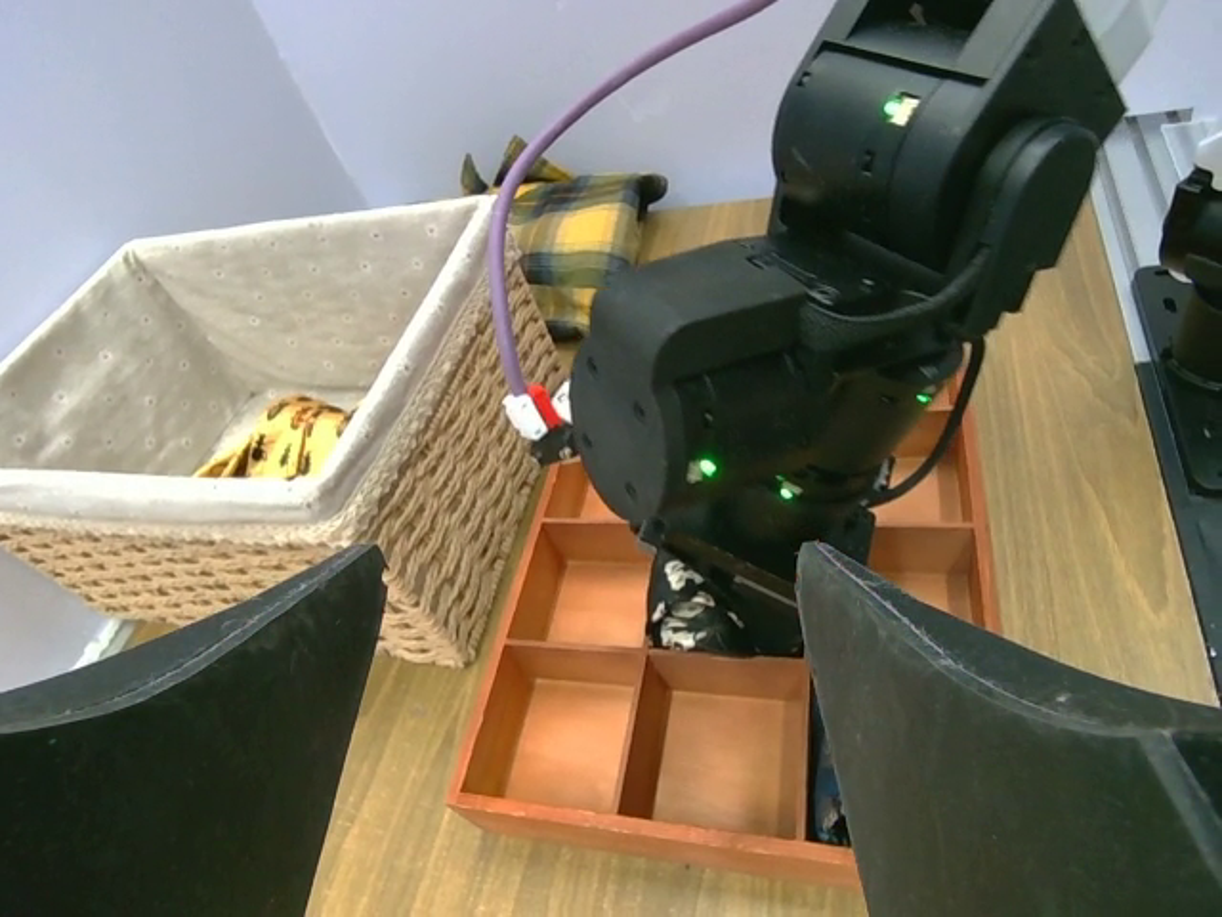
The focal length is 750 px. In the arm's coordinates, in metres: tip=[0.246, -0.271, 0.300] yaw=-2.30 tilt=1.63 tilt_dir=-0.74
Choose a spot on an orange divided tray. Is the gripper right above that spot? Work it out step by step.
Orange divided tray: pixel (642, 746)
Where the gripper would land: (780, 910)
Offset right in the image ≈ -0.055 m
Offset up in the image ≈ 0.070 m
Image right, in the arm's axes = (cos(yaw), sin(yaw)) = (cos(-2.30), sin(-2.30)) = (-0.666, -0.746)
Image up, in the arm's axes = (-sin(yaw), cos(yaw)) = (0.746, -0.666)
Move = offset right × image right + offset up × image up = -0.055 × (-0.666, -0.746) + 0.070 × (0.746, -0.666) = (0.089, -0.006) m
Goal = tip + move = (0.246, -0.271) + (0.089, -0.006) = (0.335, -0.277) m
Length of the move = √(0.089² + (-0.006)²) = 0.089 m
Lined up (within 0.02 m)? 0.089 ≥ 0.02, so no
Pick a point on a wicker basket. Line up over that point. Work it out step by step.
Wicker basket: pixel (79, 524)
Where the gripper would land: (780, 910)
Offset right in the image ≈ -0.352 m
Offset up in the image ≈ 0.181 m
Image right, in the arm's axes = (cos(yaw), sin(yaw)) = (cos(-2.30), sin(-2.30)) = (-0.666, -0.746)
Image up, in the arm's axes = (-sin(yaw), cos(yaw)) = (0.746, -0.666)
Move = offset right × image right + offset up × image up = -0.352 × (-0.666, -0.746) + 0.181 × (0.746, -0.666) = (0.369, 0.142) m
Goal = tip + move = (0.246, -0.271) + (0.369, 0.142) = (0.615, -0.129) m
Length of the move = √(0.369² + 0.142²) = 0.395 m
Lined up before moving (within 0.02 m)? 0.395 ≥ 0.02, so no
